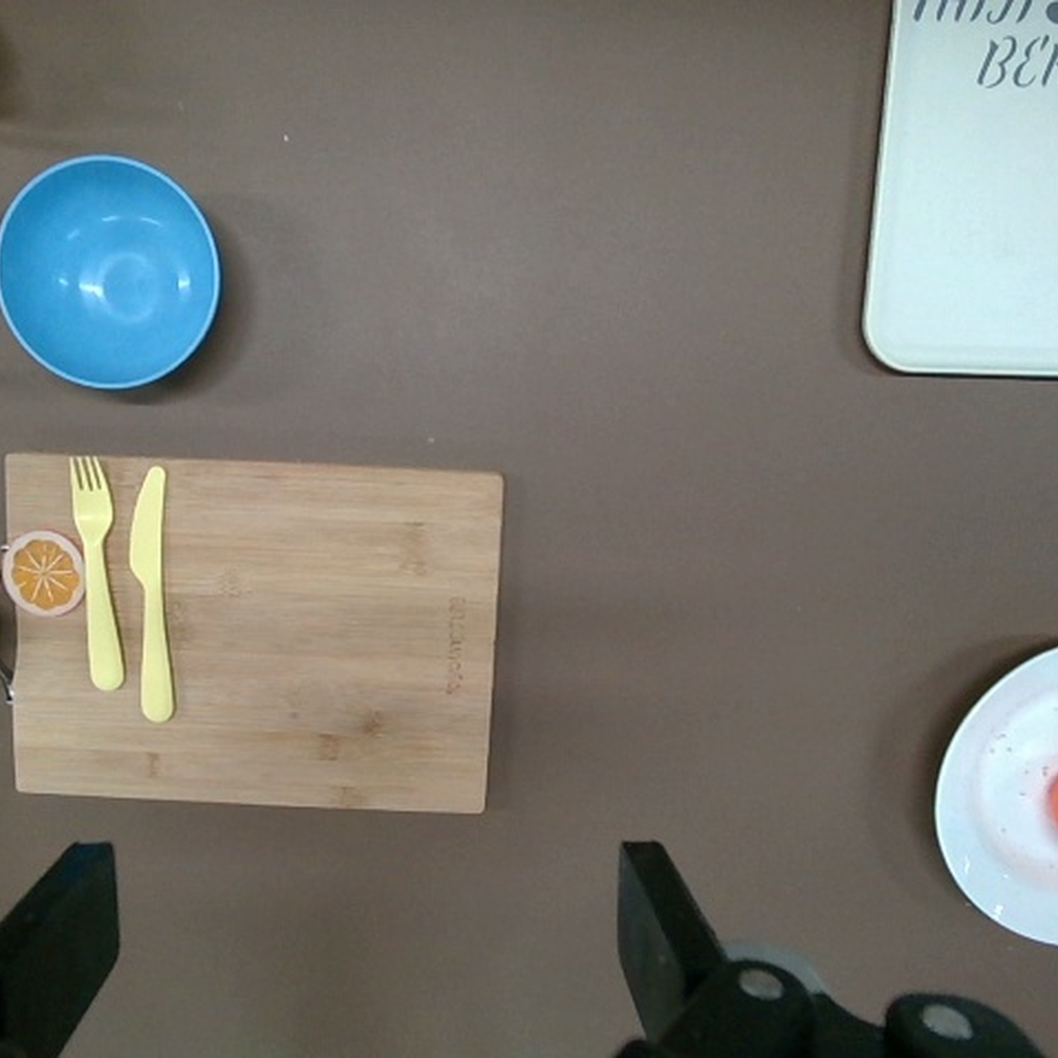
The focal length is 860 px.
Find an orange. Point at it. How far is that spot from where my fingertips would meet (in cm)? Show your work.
Where the fingertips would meet: at (370, 861), depth ≈ 16.4 cm
Orange: at (42, 567), depth ≈ 56.5 cm
Ahead = object depth − fingertip depth = 56.5 − 16.4 = 40.1 cm
Right of the fingertips ≈ -24.2 cm
Down from the fingertips ≈ -4.3 cm
Straight-line distance = √(ahead² + right² + down²) = √(40.1² + (-24.2)² + (-4.3)²) = 47.0 cm
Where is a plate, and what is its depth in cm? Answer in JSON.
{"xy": [1050, 715], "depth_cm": 59.4}
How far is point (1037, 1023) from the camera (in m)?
0.633
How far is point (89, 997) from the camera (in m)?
0.136
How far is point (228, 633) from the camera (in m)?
0.578
